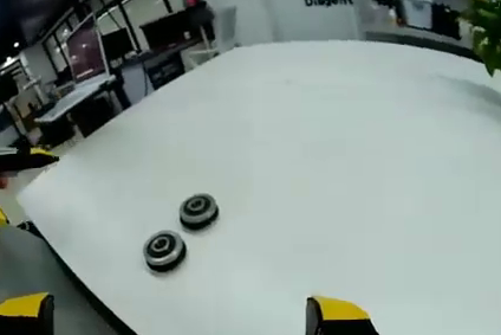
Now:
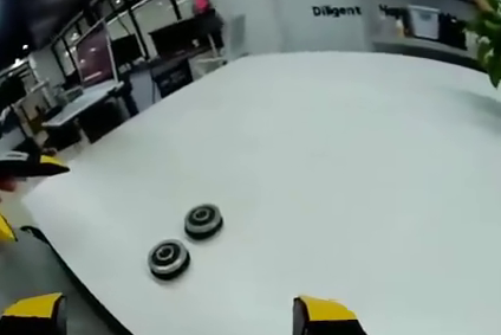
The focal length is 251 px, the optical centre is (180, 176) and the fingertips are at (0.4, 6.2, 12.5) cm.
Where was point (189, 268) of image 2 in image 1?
[186, 260]
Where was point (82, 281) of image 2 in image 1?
[78, 276]
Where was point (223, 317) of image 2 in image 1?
[222, 310]
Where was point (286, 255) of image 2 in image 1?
[284, 244]
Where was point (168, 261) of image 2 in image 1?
[164, 252]
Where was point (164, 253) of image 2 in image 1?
[160, 245]
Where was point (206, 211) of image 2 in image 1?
[201, 200]
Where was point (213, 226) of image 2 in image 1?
[208, 216]
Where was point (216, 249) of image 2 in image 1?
[213, 239]
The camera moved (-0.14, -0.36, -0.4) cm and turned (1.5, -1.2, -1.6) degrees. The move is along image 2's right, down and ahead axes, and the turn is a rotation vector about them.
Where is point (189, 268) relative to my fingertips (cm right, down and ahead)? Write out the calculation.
In image 1: (186, 260)
Lens distortion: small
Without the rotation = (186, 260) rotated by (-1.5, 1.2, 1.6) degrees = (189, 268)
Disparity in x = 189 − 189 = 0 px, too small to triangulate
Depth ≈ 24.4 cm
Right of the camera ≈ 0.9 cm
Down from the camera ≈ 9.4 cm
Offset = (right, down, depth) − fingertips = (0.9, 9.4, 24.4) − (0.4, 6.2, 12.5) = (0.5, 3.2, 11.9) cm
Between the fingers? no
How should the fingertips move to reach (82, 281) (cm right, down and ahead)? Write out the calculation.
In image 1: (78, 276)
Lens distortion: too large to triangulate
Depth ≈ 27.0 cm
Right of the camera ≈ -12.0 cm
Down from the camera ≈ 12.7 cm
Offset = (right, down, depth) − fingertips = (-12.0, 12.7, 27.0) − (0.4, 6.2, 12.5) = (-12.4, 6.5, 14.5) cm
Between the fingers? no
